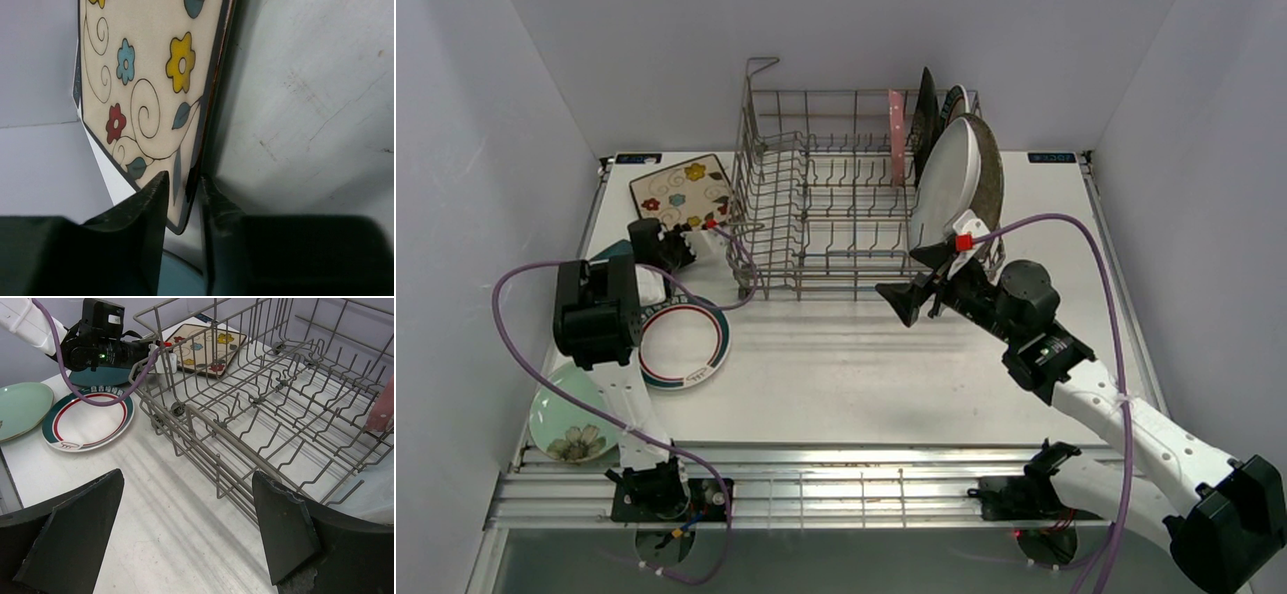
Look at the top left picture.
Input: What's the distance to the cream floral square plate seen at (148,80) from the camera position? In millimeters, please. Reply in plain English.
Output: The cream floral square plate seen at (148,80) has a depth from the camera of 166 millimeters.
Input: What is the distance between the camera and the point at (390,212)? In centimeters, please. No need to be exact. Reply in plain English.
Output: The point at (390,212) appears at a camera distance of 8 centimeters.
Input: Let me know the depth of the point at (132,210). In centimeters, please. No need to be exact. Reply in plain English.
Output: The estimated depth of the point at (132,210) from the camera is 9 centimeters.
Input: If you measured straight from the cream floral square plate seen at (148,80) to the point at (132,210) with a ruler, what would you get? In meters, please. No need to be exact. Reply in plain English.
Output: As the crow flies, the cream floral square plate seen at (148,80) to the point at (132,210) is 0.10 meters.
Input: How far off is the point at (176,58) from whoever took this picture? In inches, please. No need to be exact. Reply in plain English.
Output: The distance from the camera to the point at (176,58) is 5 inches.
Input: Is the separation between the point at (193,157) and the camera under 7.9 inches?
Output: yes
